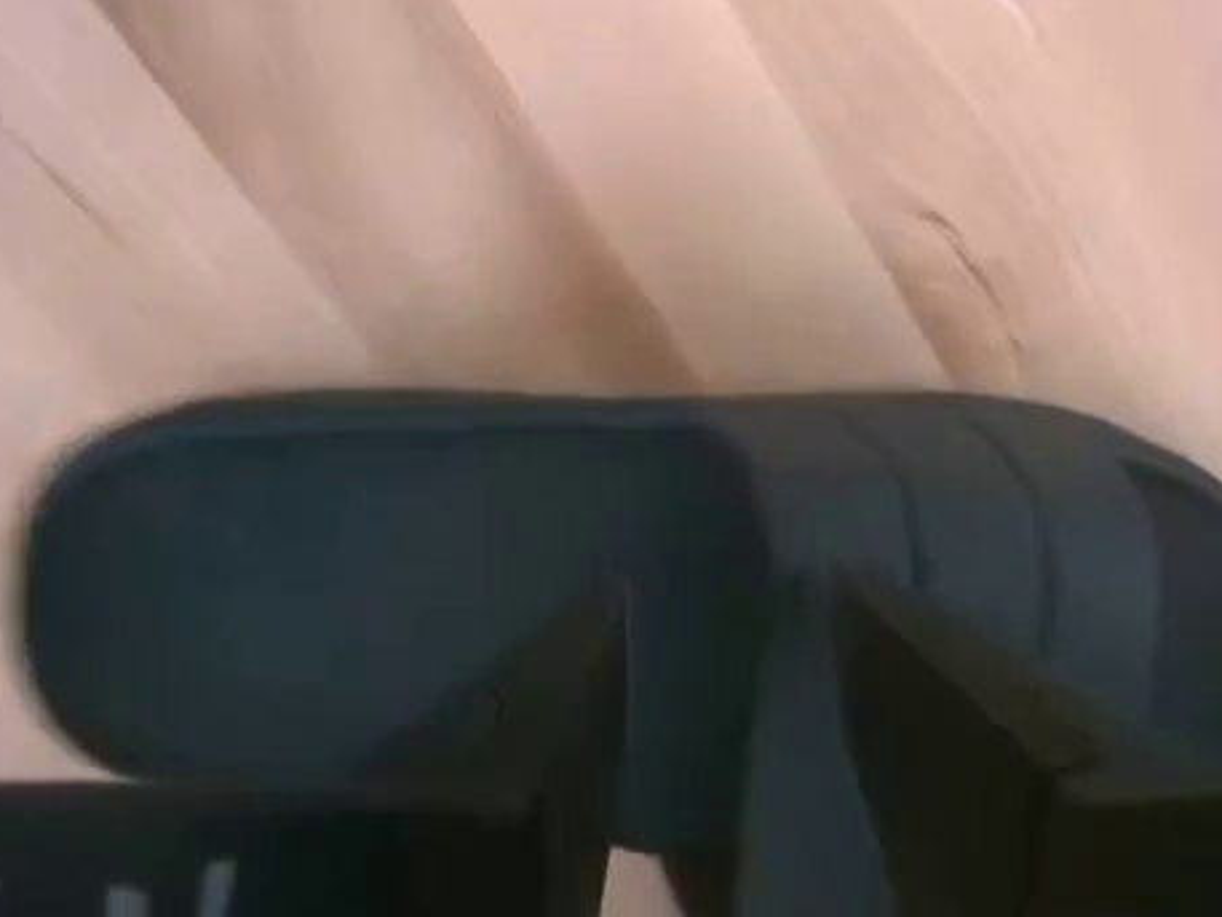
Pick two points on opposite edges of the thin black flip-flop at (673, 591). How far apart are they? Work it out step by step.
True span ≈ 8.9 cm
Opposite edges: (673, 402), (673, 846)
Span in the image = 846 − 402 = 444 px
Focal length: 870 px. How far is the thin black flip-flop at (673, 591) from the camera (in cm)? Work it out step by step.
Distance = focal length × true span / span in the image = 870 × 8.9 / 444 = 17.4 cm
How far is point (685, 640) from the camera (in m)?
0.166
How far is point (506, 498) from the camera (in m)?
0.164
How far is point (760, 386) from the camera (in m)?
0.170
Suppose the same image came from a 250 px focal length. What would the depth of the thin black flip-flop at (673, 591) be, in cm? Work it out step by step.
Distance = focal length × true span / span in the image = 250 × 8.9 / 444 = 5.0 cm
